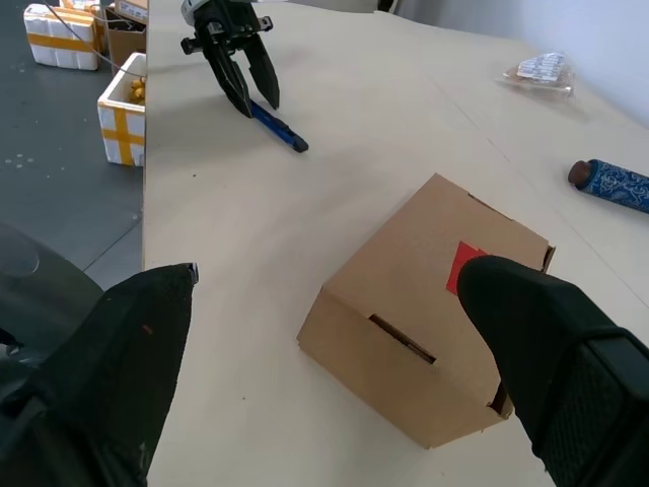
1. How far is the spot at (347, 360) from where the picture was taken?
Approx. 0.209 m
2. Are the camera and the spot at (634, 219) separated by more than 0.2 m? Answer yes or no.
Yes
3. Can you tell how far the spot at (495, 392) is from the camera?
Approx. 0.164 m
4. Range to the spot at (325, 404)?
Approx. 0.213 m
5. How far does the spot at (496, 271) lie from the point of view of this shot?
Approx. 0.088 m
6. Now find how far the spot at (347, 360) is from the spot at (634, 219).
Approx. 0.412 m
